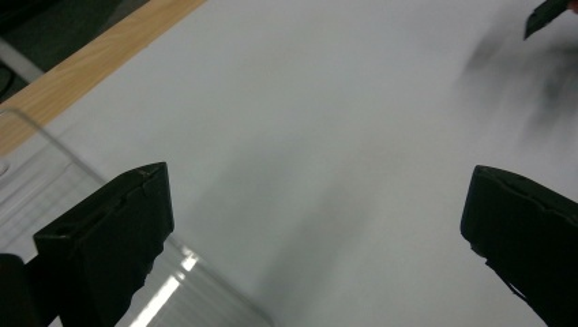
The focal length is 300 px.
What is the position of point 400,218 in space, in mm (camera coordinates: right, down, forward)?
(95, 47, 248)

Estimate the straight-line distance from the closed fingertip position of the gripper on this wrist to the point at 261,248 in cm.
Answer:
14.4

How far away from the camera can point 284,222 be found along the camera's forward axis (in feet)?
0.814

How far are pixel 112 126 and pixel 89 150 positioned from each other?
3.2 centimetres

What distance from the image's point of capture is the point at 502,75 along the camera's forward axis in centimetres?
32.1

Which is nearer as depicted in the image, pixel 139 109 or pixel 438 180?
pixel 438 180

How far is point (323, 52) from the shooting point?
0.341 m

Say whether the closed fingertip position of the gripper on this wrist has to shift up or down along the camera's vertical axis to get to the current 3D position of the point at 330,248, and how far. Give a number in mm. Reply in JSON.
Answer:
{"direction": "down", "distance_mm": 62}

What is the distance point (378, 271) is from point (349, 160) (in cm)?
9.9

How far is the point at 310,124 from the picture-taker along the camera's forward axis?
294 mm

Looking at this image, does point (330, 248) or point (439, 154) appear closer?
point (330, 248)

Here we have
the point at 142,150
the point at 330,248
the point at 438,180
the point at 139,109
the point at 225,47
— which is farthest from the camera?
the point at 225,47

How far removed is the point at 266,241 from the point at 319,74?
19.0 cm

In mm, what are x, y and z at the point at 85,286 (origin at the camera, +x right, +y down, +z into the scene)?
(-40, 24, 57)

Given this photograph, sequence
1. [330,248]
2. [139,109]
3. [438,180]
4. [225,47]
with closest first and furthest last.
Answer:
[330,248]
[438,180]
[139,109]
[225,47]

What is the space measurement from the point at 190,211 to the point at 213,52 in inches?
7.67

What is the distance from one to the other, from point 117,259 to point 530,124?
365 millimetres

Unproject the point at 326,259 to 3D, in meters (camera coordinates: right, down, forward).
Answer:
(0.031, 0.077, 0.234)

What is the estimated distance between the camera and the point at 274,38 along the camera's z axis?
35.3 cm

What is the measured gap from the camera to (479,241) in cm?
8.2

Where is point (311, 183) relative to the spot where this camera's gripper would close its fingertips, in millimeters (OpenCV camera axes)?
(11, 11, 152)

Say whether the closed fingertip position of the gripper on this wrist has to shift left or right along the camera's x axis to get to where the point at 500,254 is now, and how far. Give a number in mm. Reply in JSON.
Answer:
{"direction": "right", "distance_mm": 45}

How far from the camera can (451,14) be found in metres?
0.370

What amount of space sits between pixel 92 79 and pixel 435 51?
1.296ft

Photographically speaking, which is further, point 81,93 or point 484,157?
point 81,93

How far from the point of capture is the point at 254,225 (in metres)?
0.248

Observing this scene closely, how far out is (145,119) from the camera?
0.303 metres
